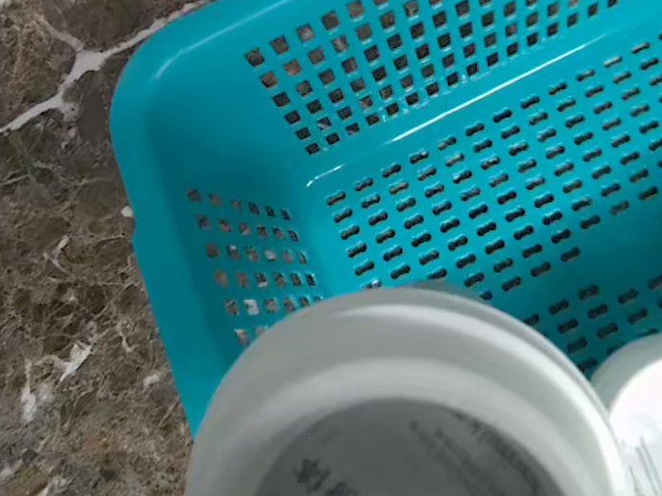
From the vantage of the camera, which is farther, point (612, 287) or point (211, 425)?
point (612, 287)

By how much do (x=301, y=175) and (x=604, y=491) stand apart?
9.57 inches

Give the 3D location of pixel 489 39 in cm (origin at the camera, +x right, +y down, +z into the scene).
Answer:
(7.4, -9.1, 28.2)

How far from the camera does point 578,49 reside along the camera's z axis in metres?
0.299

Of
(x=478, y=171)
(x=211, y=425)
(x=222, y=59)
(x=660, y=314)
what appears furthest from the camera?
(x=478, y=171)

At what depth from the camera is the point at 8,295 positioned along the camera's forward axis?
1.157ft

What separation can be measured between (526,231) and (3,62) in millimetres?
298

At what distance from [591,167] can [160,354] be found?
225 mm

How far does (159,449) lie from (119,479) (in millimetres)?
23

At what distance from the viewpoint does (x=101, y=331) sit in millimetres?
338

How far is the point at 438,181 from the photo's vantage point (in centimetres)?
30.6

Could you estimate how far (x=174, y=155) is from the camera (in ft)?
0.782

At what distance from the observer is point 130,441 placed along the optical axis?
1.068ft

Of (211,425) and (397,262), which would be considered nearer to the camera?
(211,425)

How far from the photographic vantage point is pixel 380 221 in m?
0.314

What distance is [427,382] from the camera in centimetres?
9.0

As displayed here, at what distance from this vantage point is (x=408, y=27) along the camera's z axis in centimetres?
25.9

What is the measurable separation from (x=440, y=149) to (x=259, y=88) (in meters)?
0.102

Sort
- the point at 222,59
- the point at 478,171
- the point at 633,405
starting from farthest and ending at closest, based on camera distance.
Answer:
the point at 478,171 > the point at 222,59 > the point at 633,405

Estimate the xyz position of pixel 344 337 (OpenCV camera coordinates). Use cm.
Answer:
(0.3, 1.2, 9.5)

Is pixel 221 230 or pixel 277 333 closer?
pixel 277 333

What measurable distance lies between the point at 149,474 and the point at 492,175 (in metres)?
0.210

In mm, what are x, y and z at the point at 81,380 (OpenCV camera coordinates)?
(-118, 59, 336)
